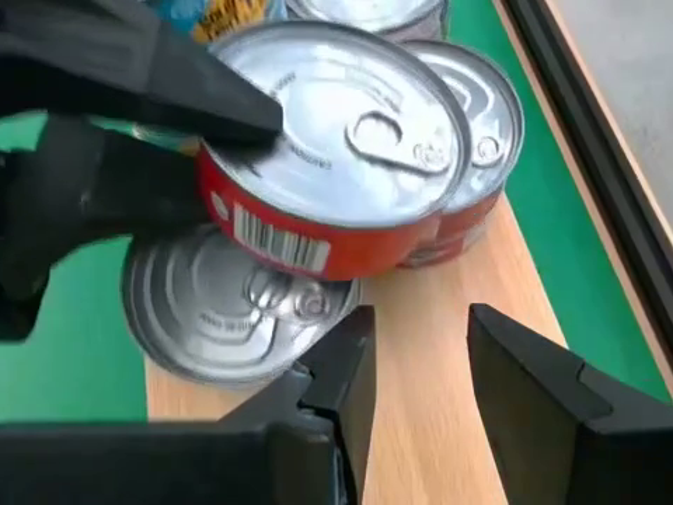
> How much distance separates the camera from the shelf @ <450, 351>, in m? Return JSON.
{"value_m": 0.218}
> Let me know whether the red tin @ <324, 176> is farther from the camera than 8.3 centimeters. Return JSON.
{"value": true}
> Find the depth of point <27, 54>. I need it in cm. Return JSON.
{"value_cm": 9.4}
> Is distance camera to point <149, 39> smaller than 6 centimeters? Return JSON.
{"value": false}
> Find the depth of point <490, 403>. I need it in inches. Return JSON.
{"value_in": 3.5}
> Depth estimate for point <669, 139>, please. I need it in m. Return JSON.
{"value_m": 1.166}
